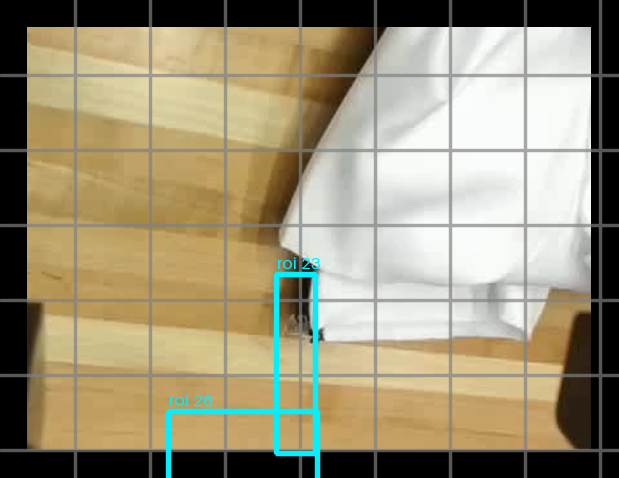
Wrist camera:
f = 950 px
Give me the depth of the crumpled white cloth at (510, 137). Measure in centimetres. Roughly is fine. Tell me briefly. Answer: 49 cm, roughly.
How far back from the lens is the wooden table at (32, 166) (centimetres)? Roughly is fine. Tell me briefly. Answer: The camera is 42 cm from the wooden table at (32, 166).
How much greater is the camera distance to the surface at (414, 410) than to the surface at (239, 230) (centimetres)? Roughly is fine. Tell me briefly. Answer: About 11 cm further away.
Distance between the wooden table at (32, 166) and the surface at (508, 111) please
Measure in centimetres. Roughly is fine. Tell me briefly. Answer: Looks like 23 cm.
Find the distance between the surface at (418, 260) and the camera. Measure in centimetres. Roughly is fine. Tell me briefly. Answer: About 50 cm from the camera.
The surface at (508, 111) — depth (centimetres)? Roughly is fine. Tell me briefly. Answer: The surface at (508, 111) sits about 49 cm away.
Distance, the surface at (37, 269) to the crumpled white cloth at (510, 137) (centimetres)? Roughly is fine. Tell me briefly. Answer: Looks like 24 cm.
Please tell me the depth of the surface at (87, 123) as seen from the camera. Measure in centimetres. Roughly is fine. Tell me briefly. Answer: It's roughly 43 cm from the lens.
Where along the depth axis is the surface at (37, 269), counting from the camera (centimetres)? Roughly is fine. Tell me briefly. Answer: Somewhere near 45 cm.
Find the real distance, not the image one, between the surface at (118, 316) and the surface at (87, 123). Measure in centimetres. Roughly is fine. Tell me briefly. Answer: About 10 cm apart.
